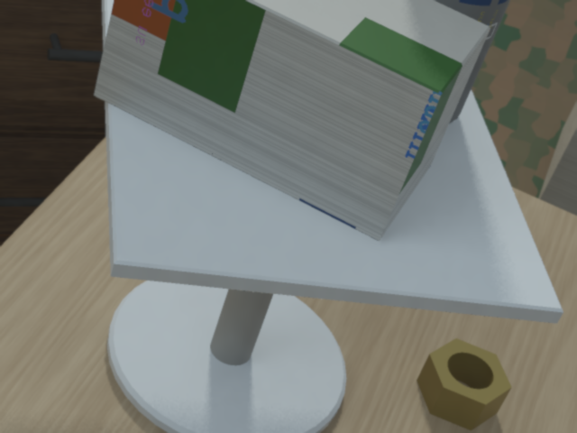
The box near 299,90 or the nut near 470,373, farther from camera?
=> The nut.
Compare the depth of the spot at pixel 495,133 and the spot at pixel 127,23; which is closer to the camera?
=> The spot at pixel 127,23.
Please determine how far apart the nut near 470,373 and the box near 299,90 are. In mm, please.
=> Roughly 246 millimetres.
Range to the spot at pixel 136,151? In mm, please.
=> Roughly 469 millimetres.
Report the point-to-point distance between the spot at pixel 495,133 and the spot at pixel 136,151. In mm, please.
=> Roughly 2006 millimetres.
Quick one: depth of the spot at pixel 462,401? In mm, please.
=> Roughly 608 millimetres.
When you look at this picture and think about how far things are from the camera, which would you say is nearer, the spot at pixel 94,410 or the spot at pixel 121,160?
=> The spot at pixel 121,160.
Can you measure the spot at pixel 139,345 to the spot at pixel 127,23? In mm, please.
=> Roughly 185 millimetres.
